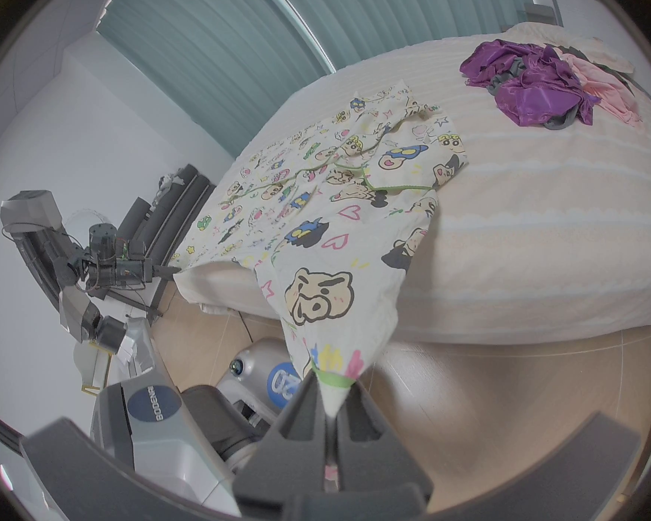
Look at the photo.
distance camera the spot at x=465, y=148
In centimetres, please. Somewhere near 19.7 centimetres.
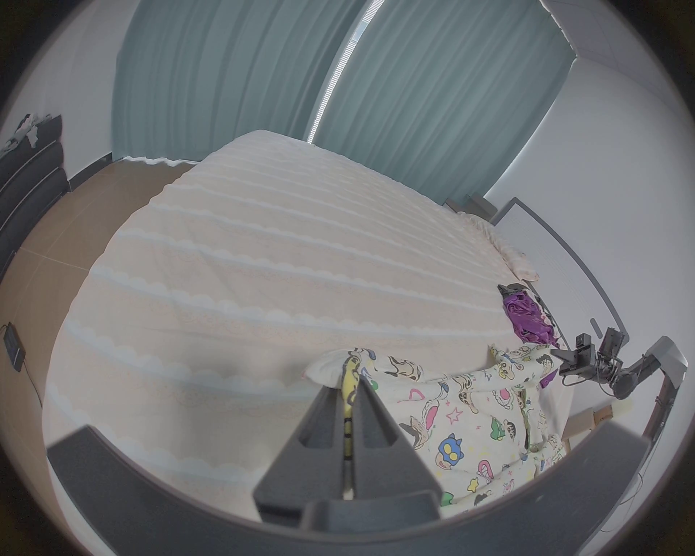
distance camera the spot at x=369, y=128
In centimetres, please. Somewhere near 107.7 centimetres.
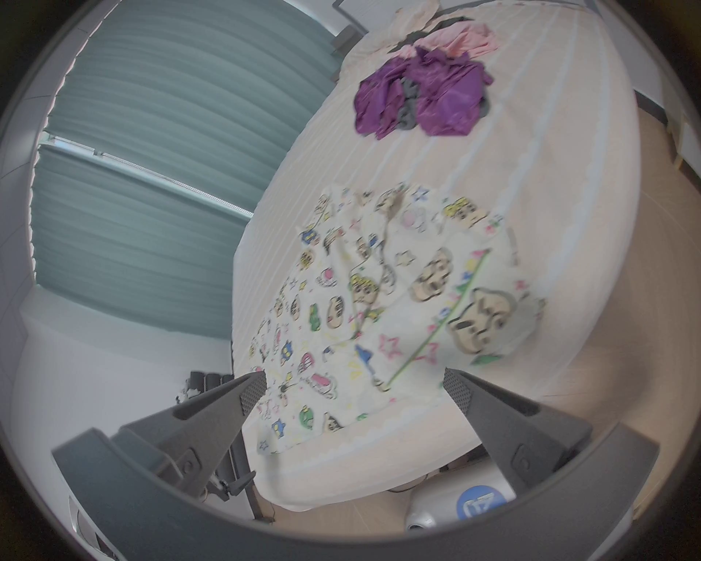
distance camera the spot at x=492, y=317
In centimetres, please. Somewhere near 12.0 centimetres.
